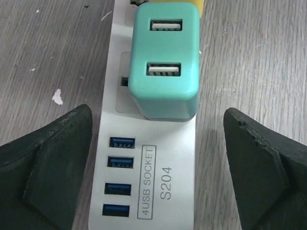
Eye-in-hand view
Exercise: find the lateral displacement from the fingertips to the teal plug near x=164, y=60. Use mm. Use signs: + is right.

4

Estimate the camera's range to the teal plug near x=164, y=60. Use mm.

99

